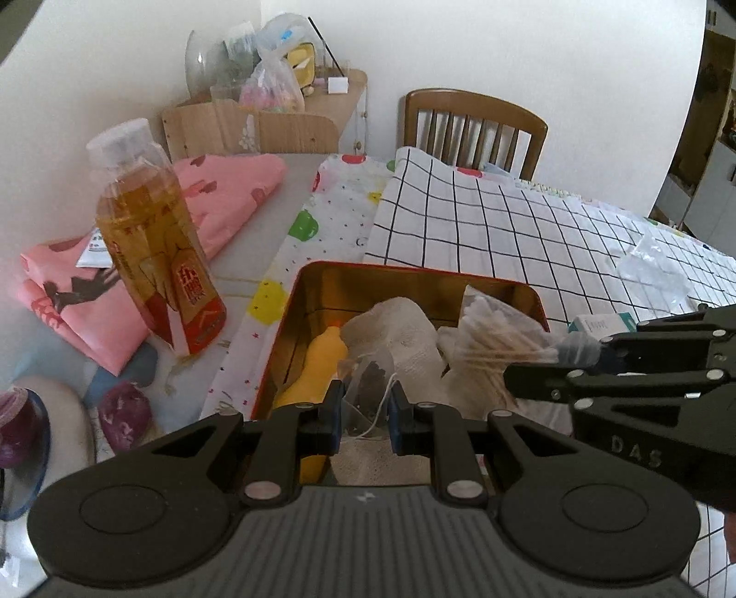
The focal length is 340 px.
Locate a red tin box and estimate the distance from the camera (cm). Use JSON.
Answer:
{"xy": [295, 295], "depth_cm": 23.7}

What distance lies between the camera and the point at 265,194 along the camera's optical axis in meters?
0.419

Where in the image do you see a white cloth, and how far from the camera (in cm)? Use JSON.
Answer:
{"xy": [395, 327], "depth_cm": 22.0}

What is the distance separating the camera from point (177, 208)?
198 mm

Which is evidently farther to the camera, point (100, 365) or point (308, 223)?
point (308, 223)

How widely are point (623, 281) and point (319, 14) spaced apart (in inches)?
43.34

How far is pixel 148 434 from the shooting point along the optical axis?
0.705 feet

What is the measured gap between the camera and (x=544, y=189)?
502mm

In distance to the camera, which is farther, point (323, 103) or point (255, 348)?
point (323, 103)

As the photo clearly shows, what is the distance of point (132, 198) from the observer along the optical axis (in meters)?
0.170

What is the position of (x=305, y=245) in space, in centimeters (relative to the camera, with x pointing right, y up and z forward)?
(-6.5, 6.5, 36.8)

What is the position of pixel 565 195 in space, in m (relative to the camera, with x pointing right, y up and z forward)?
(0.345, 0.189, 0.499)

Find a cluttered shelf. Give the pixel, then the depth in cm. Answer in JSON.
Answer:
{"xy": [276, 120], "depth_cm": 51.1}

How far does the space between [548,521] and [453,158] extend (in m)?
1.198

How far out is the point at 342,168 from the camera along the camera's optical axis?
1.582ft

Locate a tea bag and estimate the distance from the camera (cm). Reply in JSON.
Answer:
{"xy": [368, 382], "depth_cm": 13.9}

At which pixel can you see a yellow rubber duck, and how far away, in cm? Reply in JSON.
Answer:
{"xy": [322, 359], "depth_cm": 21.6}

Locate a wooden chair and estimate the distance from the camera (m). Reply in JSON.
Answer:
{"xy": [473, 124], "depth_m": 0.981}

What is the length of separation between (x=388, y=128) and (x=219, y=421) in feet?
3.901

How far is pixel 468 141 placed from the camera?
101.6 centimetres

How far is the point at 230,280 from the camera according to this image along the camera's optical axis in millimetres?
331

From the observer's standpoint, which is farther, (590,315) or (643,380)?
(590,315)

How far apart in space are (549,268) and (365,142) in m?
0.942
